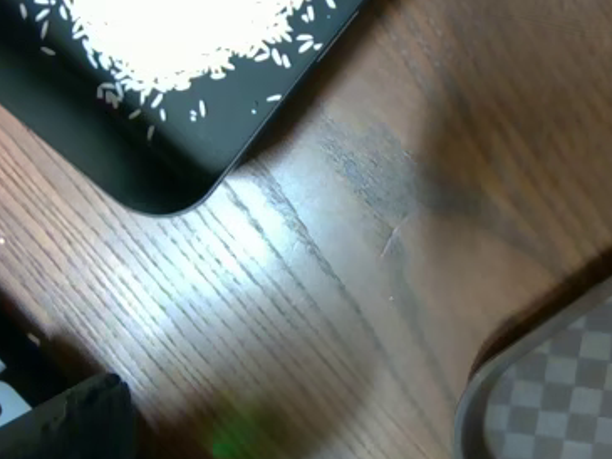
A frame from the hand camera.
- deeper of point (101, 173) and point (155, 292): Point (155, 292).
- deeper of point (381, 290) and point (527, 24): Point (381, 290).
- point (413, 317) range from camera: 23 centimetres.
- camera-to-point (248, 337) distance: 25 centimetres.
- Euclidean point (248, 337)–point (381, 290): 6 centimetres.
